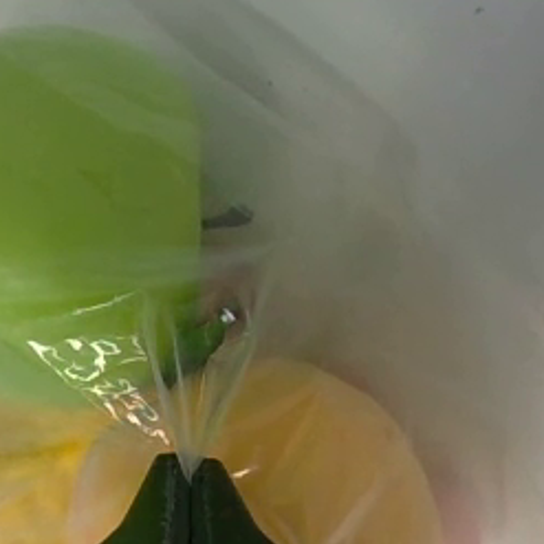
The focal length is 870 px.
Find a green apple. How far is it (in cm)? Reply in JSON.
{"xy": [23, 190], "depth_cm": 15.8}
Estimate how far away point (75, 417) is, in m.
0.169
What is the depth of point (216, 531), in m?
0.107
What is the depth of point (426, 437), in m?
0.198
